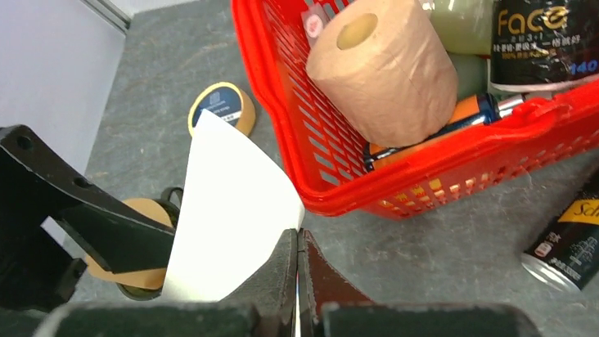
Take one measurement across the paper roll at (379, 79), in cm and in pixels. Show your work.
True size ≈ 10.4 cm
Opposite edges: (341, 113), (434, 32)
Size in the image = sqrt((434 - 341)^2 + (113 - 32)^2) = 123 px
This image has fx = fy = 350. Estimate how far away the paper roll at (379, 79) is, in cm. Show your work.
Distance from the camera = focal length * true size / size in the image = 350 * 10.4 / 123 = 29.6 cm
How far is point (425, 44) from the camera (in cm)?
29.1
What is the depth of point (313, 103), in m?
0.332
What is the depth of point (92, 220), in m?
0.194
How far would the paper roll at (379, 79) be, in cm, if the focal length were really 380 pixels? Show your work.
Distance from the camera = focal length * true size / size in the image = 380 * 10.4 / 123 = 32.1 cm
